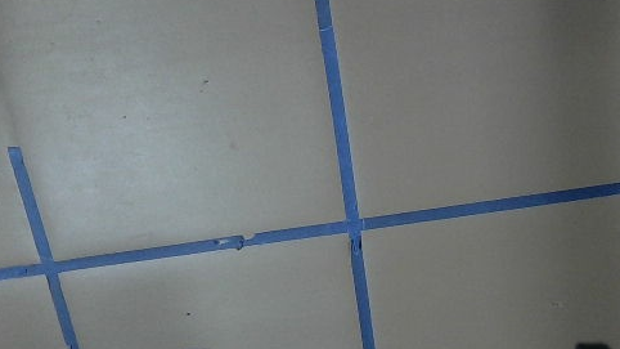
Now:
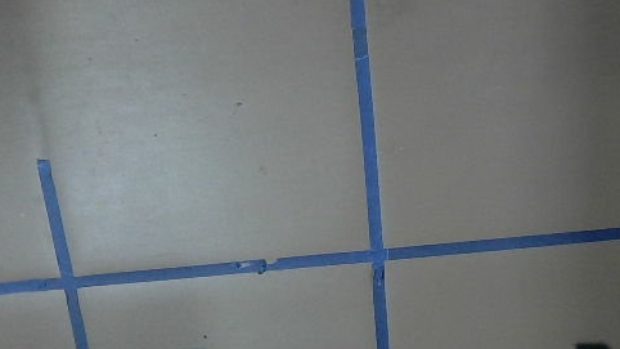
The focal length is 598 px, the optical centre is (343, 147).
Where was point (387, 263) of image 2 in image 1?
[364, 233]
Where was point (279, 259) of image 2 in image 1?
[257, 234]
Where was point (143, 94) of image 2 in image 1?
[109, 76]
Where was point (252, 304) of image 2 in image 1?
[233, 280]
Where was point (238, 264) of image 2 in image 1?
[216, 241]
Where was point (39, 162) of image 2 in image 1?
[10, 150]
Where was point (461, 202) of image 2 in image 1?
[434, 169]
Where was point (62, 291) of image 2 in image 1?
[43, 276]
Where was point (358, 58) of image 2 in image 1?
[322, 29]
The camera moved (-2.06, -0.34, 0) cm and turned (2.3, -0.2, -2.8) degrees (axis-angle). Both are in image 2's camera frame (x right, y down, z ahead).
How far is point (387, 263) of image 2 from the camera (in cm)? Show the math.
In image 1: (364, 233)
Lens distortion: small
Without the rotation = (364, 233) rotated by (-2.3, 0.2, 2.8) degrees = (361, 259)
Disparity in x = 361 - 387 = -26 px
Pixels from centre = 361 - 343 = 18 px
Depth = (focal length * move right - pixels from centre * move ahead) / disparity = (598 * (-2.06) - 18 * 0) / (-26) = (-1231.88 - 0) / (-26) = -1231.88 / (-26) = 47.4 cm
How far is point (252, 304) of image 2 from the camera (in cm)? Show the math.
In image 1: (233, 280)
Lens distortion: small
Without the rotation = (233, 280) rotated by (-2.3, 0.2, 2.8) degrees = (227, 300)
Disparity in x = 227 - 252 = -25 px
Pixels from centre = 227 - 343 = -116 px
Depth = (focal length * move right - pixels from centre * move ahead) / disparity = (598 * (-2.06) - (-116) * 0) / (-25) = (-1231.88 - 0) / (-25) = -1231.88 / (-25) = 49.3 cm
